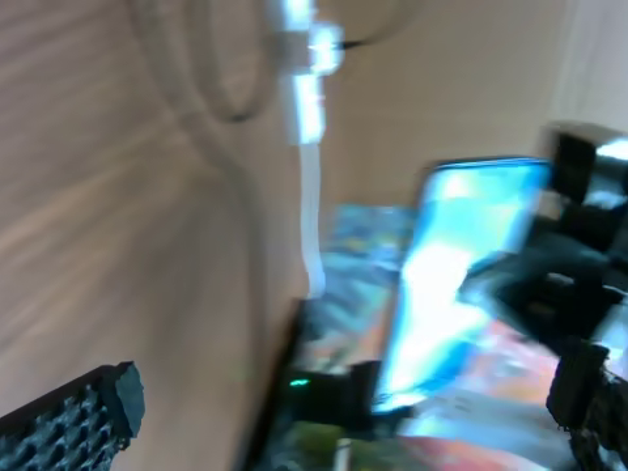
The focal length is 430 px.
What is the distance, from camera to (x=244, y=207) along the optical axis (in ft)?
1.400

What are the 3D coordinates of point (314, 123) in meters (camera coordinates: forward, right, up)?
(0.592, 0.001, 0.155)

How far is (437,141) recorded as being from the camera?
89.7cm

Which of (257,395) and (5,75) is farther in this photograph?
(257,395)

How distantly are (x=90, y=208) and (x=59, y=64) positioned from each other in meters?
0.069

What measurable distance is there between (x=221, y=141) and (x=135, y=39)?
128 millimetres

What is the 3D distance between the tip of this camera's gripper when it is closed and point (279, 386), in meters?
0.482

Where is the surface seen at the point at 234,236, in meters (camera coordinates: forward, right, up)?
(0.408, -0.075, -0.001)

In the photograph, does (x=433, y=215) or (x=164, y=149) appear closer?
(x=433, y=215)

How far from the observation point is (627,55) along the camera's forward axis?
73.2cm

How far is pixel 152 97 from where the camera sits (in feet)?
0.878

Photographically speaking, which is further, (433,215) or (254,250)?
(254,250)

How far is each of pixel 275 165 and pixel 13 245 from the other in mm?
358

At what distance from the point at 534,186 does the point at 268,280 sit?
1.178 ft

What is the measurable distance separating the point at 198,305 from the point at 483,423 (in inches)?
13.85

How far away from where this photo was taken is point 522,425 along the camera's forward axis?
1.545 feet

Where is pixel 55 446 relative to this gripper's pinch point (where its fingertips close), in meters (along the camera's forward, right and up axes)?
(-0.028, -0.043, 0.001)

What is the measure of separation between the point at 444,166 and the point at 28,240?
184 mm

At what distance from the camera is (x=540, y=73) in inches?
30.60

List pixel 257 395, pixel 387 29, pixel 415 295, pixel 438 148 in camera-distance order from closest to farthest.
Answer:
pixel 415 295 → pixel 257 395 → pixel 387 29 → pixel 438 148

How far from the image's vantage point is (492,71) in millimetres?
793

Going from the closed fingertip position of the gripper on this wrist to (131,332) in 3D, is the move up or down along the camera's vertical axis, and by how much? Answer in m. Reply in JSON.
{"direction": "down", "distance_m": 0.026}

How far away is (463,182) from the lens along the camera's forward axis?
0.629ft

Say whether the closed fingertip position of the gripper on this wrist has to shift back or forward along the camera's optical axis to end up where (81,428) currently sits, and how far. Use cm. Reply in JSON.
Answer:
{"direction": "back", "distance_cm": 2.2}

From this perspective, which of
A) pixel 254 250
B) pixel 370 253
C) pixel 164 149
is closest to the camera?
pixel 164 149

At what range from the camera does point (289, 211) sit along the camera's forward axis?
0.598m

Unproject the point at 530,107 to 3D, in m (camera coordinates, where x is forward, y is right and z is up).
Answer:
(0.817, 0.426, 0.251)
